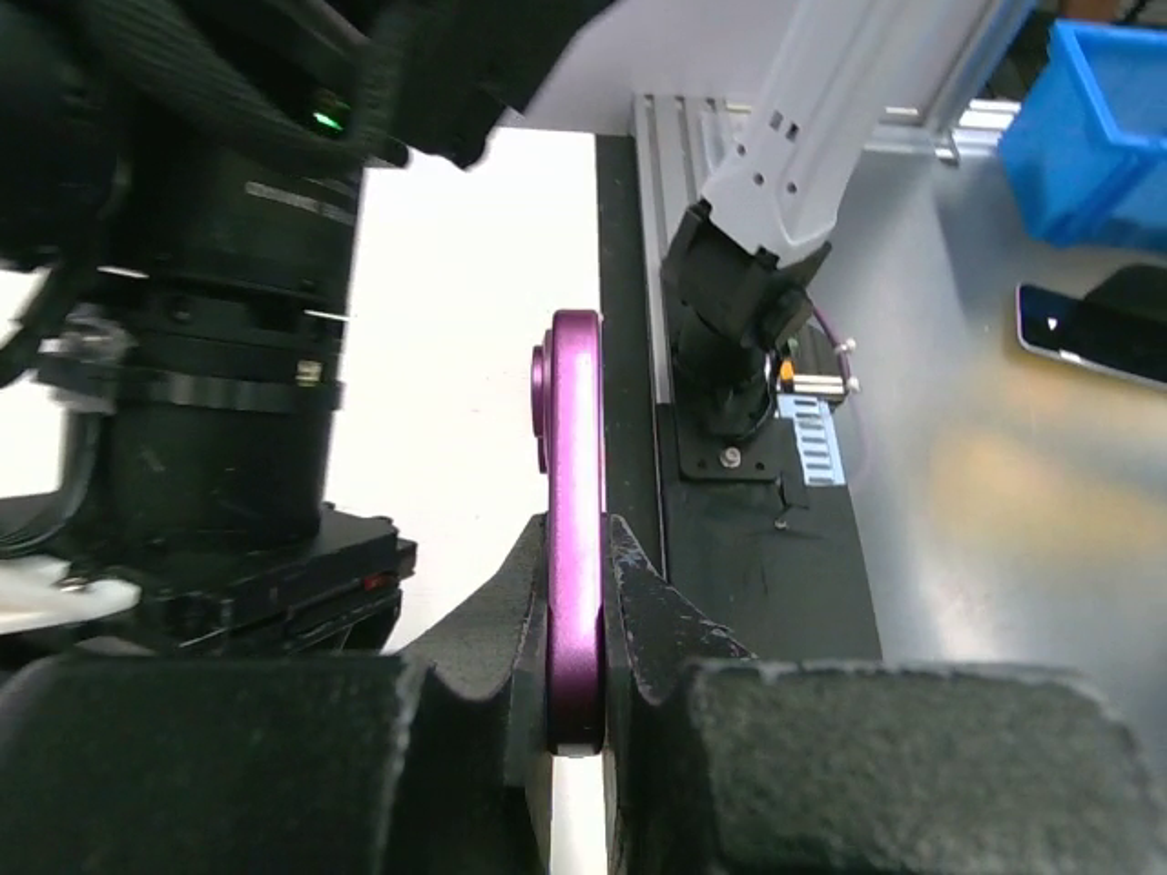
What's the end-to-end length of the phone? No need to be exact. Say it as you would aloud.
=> Three inches.
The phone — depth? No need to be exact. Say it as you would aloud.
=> Four inches.
